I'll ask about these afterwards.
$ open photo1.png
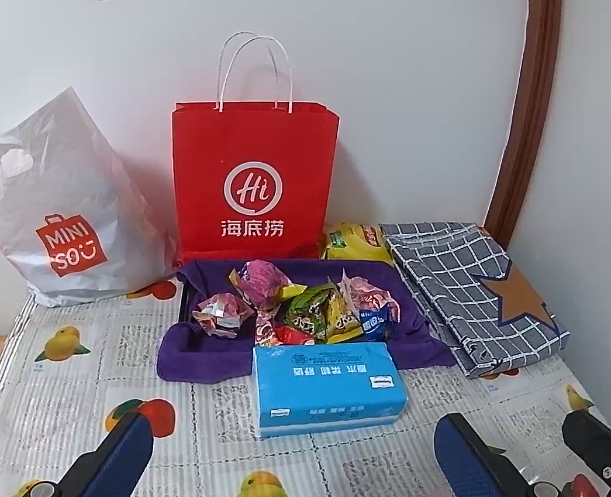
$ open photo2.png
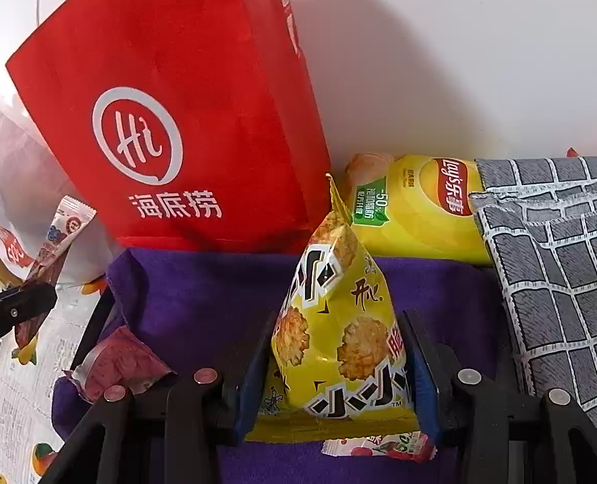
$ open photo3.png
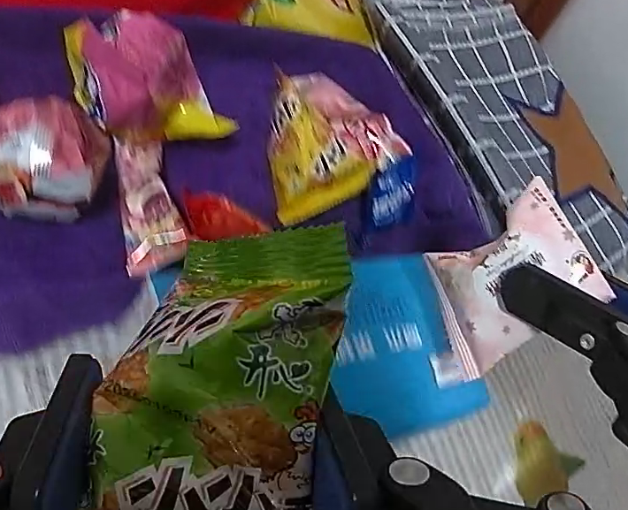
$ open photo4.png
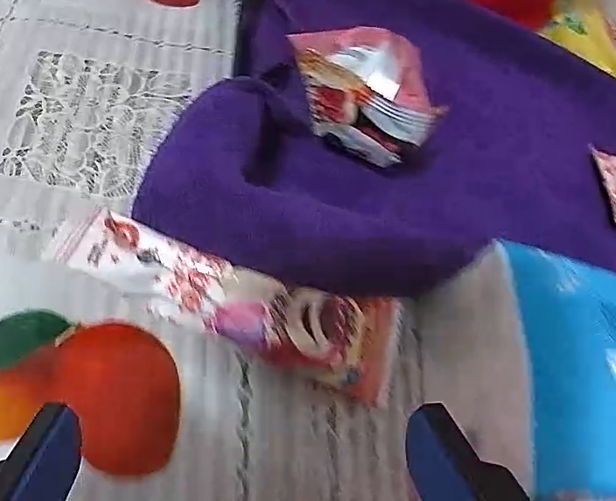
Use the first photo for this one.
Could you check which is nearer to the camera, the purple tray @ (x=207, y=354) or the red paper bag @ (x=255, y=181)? the purple tray
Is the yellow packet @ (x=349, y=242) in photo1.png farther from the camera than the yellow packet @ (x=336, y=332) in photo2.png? yes
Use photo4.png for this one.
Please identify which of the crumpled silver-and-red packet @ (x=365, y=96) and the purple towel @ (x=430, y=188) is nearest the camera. the crumpled silver-and-red packet
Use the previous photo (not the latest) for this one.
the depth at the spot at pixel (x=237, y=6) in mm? about 363 mm
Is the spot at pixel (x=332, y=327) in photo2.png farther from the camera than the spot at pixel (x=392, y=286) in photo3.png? no
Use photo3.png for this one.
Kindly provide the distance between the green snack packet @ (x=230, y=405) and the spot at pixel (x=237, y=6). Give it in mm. about 340 mm
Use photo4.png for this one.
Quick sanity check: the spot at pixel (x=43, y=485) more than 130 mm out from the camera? no
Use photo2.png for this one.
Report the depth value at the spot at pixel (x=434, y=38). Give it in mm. about 209 mm
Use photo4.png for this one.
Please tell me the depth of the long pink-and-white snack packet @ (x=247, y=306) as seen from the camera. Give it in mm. about 167 mm
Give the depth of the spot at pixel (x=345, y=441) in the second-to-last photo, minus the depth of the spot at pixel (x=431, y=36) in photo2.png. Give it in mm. -117 mm
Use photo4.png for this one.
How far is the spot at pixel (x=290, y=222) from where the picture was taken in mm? about 173 mm
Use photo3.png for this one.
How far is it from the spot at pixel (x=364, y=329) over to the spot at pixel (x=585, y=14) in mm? about 626 mm
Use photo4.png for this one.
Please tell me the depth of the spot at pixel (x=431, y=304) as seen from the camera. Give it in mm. about 207 mm
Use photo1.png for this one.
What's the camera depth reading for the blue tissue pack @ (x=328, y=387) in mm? about 335 mm
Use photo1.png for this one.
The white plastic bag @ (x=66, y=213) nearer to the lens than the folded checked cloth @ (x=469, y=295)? yes
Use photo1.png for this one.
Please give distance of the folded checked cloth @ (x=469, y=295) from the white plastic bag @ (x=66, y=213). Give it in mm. about 633 mm
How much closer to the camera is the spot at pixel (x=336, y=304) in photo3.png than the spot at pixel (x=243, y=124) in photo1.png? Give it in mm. 353 mm
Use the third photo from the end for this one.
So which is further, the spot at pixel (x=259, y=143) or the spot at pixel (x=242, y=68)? the spot at pixel (x=259, y=143)
